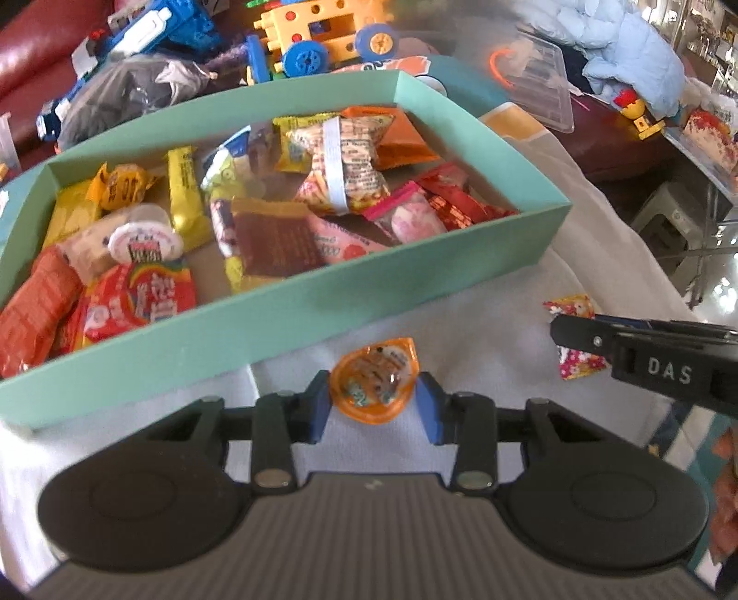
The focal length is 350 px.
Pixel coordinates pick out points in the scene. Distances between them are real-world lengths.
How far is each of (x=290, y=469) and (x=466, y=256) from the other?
14.3 centimetres

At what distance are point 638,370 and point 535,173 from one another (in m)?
0.155

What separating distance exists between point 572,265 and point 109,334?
0.304 metres

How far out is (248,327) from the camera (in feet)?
0.469

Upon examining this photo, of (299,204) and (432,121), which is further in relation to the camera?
(432,121)

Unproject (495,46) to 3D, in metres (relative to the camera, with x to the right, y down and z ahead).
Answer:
(0.306, -0.625, 0.651)

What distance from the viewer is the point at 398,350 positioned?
0.517ft

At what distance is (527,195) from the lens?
222 mm

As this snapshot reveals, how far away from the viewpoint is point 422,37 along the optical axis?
636mm

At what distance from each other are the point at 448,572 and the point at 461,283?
6.91 inches

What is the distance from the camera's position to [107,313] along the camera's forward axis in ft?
0.445

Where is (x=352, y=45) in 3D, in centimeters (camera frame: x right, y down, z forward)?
(-3.3, -40.4, 44.6)

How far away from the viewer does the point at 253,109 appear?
274 mm

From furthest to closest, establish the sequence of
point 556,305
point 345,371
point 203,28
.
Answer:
point 203,28 > point 556,305 > point 345,371

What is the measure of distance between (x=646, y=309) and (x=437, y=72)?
1.206 ft

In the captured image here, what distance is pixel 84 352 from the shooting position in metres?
0.105

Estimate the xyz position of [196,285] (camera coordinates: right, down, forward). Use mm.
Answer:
(-108, -7, 191)

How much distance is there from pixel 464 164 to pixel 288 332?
0.211 m

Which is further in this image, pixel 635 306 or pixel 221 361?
pixel 635 306

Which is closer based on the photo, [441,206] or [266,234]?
[266,234]

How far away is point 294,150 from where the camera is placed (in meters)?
0.249

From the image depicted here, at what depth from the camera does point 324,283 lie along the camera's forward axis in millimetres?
142

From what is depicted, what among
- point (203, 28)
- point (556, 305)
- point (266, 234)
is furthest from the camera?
point (203, 28)
